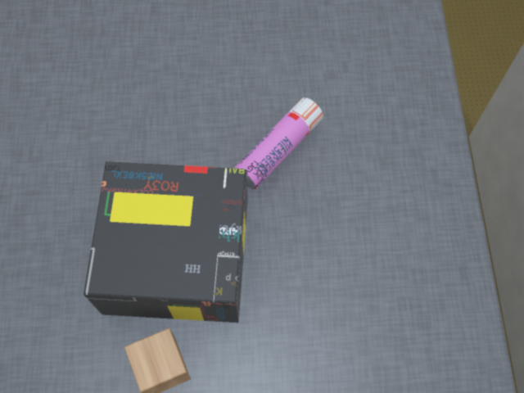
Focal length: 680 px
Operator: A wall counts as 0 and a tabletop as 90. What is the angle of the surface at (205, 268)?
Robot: 90°
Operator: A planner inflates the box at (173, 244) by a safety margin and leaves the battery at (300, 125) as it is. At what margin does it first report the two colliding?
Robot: 6 mm
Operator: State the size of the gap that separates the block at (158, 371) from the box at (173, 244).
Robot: 10 mm
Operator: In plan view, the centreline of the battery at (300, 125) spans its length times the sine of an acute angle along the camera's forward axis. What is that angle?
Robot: 49°
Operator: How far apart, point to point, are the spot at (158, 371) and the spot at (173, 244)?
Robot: 66 mm
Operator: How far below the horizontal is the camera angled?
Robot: 67°
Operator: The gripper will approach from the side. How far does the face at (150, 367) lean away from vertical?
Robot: 90°
